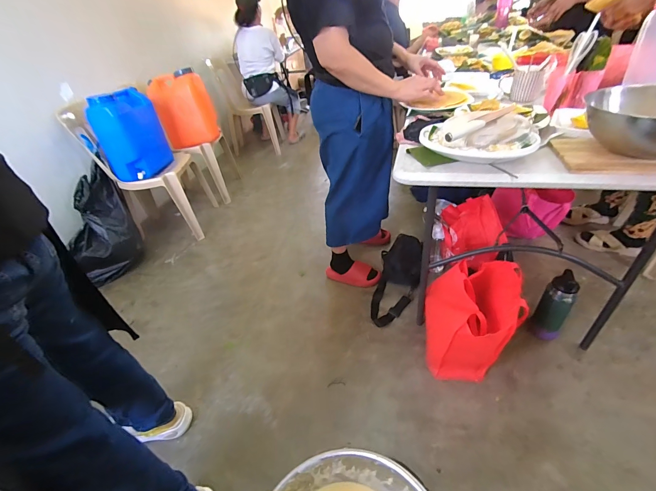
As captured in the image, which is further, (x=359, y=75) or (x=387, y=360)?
(x=387, y=360)

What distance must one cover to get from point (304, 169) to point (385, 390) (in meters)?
1.90

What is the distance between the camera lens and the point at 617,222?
1.68 m

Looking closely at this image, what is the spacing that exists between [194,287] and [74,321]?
3.230ft

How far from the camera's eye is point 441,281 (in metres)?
1.08

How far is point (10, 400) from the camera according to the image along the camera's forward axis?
18.85 inches

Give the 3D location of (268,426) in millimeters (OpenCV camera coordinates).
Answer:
(-201, 606, 1052)

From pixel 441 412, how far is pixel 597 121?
90.8 cm

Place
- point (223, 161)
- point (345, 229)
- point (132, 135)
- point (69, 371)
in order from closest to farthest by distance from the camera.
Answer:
point (69, 371) < point (345, 229) < point (132, 135) < point (223, 161)

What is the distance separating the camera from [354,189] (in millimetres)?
1281

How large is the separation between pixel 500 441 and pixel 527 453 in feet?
0.25

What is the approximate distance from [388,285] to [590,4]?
1338 millimetres

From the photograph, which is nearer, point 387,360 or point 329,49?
point 329,49

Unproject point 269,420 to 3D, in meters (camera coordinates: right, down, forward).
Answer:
(-0.199, 0.596, 1.066)

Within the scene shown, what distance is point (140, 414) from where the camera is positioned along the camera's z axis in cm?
94.1

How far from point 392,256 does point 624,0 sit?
1245 mm

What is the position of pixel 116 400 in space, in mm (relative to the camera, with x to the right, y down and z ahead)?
(-576, 423, 857)

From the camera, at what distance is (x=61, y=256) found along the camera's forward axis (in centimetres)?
62.6

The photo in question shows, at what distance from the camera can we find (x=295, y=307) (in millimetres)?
1467

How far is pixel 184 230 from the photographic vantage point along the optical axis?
7.083ft

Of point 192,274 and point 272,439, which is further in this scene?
point 192,274

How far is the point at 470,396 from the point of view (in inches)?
41.26

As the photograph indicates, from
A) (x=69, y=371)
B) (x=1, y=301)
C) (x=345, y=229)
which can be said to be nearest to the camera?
(x=1, y=301)
